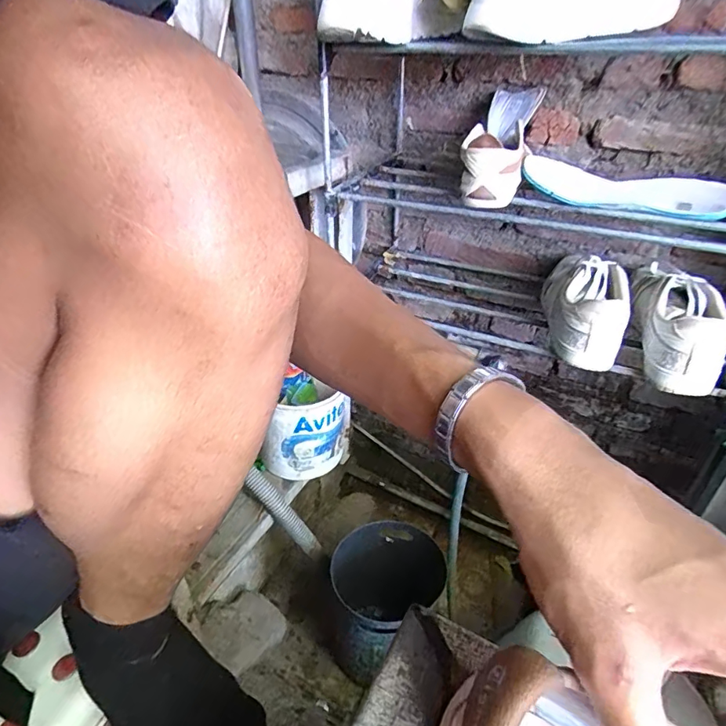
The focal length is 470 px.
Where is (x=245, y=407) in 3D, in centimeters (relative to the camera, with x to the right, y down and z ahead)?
(-5.2, 2.0, 21.1)

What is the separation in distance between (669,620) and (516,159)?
0.551 meters

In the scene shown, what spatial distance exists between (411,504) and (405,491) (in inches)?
1.47

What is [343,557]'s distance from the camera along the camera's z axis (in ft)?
3.017

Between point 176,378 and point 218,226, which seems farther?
point 176,378

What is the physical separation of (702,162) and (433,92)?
42.2 centimetres

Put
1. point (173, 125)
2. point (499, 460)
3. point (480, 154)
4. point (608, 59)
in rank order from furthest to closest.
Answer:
1. point (608, 59)
2. point (480, 154)
3. point (499, 460)
4. point (173, 125)

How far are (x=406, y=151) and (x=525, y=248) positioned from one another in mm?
275

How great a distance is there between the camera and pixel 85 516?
22.1 centimetres

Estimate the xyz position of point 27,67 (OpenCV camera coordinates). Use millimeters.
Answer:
(-90, -79, 127)

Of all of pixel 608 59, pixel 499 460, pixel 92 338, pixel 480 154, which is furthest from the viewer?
pixel 608 59

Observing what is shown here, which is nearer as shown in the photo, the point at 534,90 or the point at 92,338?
the point at 92,338

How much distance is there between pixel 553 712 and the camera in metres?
0.205

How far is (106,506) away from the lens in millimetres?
218

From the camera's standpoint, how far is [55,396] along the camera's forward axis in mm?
184

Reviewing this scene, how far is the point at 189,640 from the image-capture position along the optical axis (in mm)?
444

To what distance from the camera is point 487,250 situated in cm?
87.6

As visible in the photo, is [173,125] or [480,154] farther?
[480,154]

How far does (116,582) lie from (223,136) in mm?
285

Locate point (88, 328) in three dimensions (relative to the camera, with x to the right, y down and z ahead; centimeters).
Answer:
(-9.5, -1.2, 16.4)

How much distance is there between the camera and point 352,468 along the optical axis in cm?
131.7

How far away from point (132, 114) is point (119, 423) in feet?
0.367

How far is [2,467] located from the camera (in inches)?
9.07
